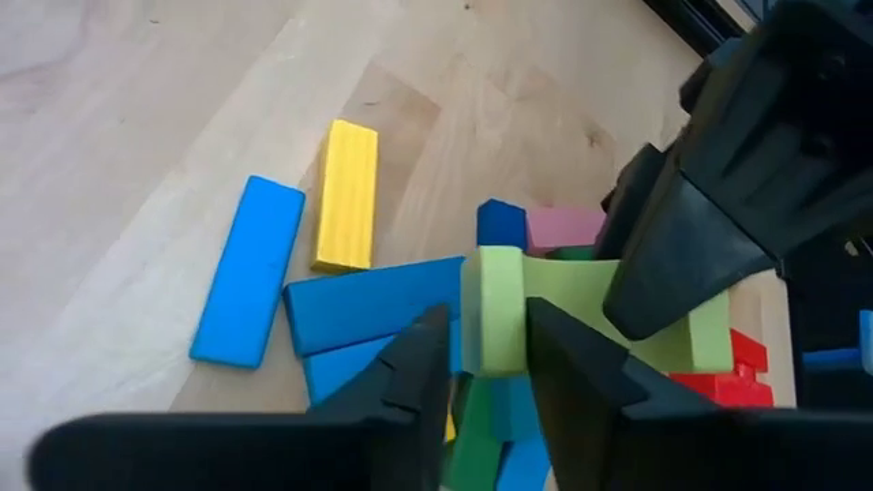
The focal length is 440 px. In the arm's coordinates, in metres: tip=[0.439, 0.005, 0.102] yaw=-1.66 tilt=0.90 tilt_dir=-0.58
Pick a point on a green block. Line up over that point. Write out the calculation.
Green block: at (499, 311)
Where the gripper would land: (481, 326)
Error right in the image ≈ -0.002 m
Error up in the image ≈ 0.001 m
Image right, in the arm's axes = (cos(yaw), sin(yaw)) = (cos(-1.66), sin(-1.66)) = (-0.089, -0.996)
Image up, in the arm's axes = (-sin(yaw), cos(yaw)) = (0.996, -0.089)
Move = error right * image right + error up * image up = -0.002 * (-0.089, -0.996) + 0.001 * (0.996, -0.089) = (0.001, 0.002) m
New position = tip + move = (0.439, 0.005) + (0.001, 0.002) = (0.440, 0.007) m
Distance to move = sqrt(0.001^2 + 0.002^2) = 0.002 m
Already lined up (within 0.02 m)? 0.002 < 0.02, so yes
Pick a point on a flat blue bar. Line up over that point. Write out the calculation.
Flat blue bar: at (247, 288)
Where the gripper would land: (481, 326)
Error right in the image ≈ -0.046 m
Error up in the image ≈ 0.027 m
Image right, in the arm's axes = (cos(yaw), sin(yaw)) = (cos(-1.66), sin(-1.66)) = (-0.089, -0.996)
Image up, in the arm's axes = (-sin(yaw), cos(yaw)) = (0.996, -0.089)
Move = error right * image right + error up * image up = -0.046 * (-0.089, -0.996) + 0.027 * (0.996, -0.089) = (0.031, 0.043) m
New position = tip + move = (0.439, 0.005) + (0.031, 0.043) = (0.470, 0.048) m
Distance to move = sqrt(0.031^2 + 0.043^2) = 0.053 m
Already lined up (within 0.02 m)? 0.053 >= 0.02, so no
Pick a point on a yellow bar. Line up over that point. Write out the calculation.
Yellow bar: at (347, 194)
Where the gripper would land: (481, 326)
Error right in the image ≈ -0.011 m
Error up in the image ≈ 0.077 m
Image right, in the arm's axes = (cos(yaw), sin(yaw)) = (cos(-1.66), sin(-1.66)) = (-0.089, -0.996)
Image up, in the arm's axes = (-sin(yaw), cos(yaw)) = (0.996, -0.089)
Move = error right * image right + error up * image up = -0.011 * (-0.089, -0.996) + 0.077 * (0.996, -0.089) = (0.078, 0.004) m
New position = tip + move = (0.439, 0.005) + (0.078, 0.004) = (0.517, 0.009) m
Distance to move = sqrt(0.078^2 + 0.004^2) = 0.078 m
Already lined up (within 0.02 m)? 0.078 >= 0.02, so no
